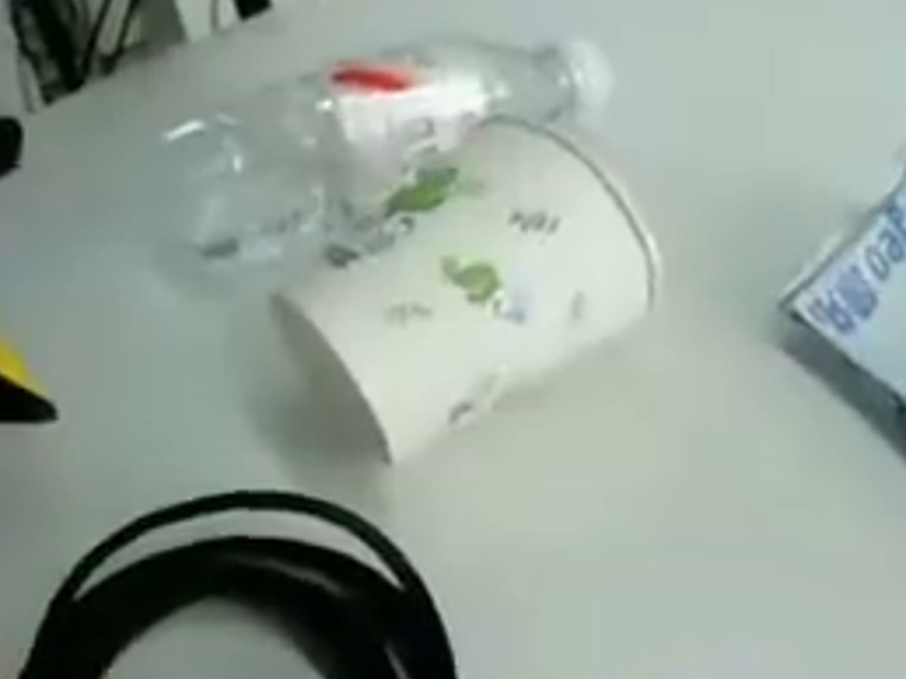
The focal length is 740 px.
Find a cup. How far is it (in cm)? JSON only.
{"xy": [494, 267], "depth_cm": 16.5}
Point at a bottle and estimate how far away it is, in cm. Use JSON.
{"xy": [299, 162], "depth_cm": 24.3}
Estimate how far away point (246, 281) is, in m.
0.264
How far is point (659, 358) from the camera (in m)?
0.204
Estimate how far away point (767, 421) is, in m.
0.180
